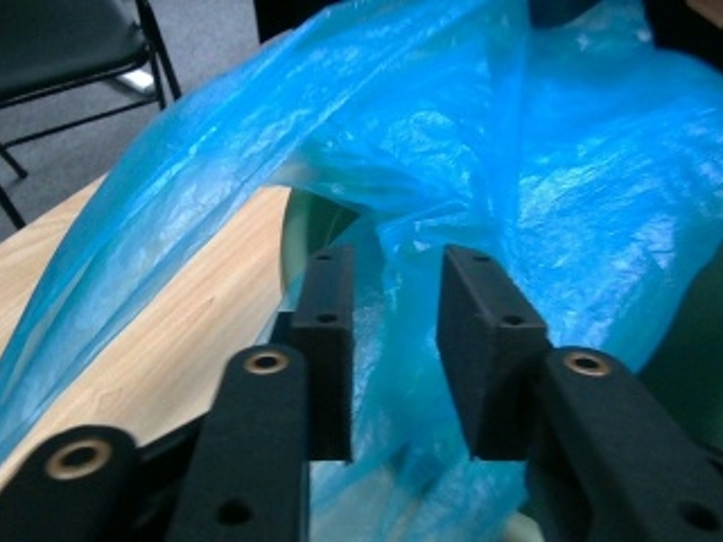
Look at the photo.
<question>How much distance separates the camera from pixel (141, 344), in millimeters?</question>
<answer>356 mm, roughly.</answer>
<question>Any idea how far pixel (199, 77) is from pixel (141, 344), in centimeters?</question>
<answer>About 154.4 cm apart.</answer>
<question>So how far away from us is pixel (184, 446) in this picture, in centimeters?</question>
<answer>I'd estimate 6.5 cm.</answer>
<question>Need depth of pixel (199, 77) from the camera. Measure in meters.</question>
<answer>Approximately 1.666 m.</answer>
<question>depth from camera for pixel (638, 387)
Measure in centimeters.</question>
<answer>It's 6.7 cm away.</answer>
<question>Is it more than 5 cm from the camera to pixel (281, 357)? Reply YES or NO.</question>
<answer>YES</answer>
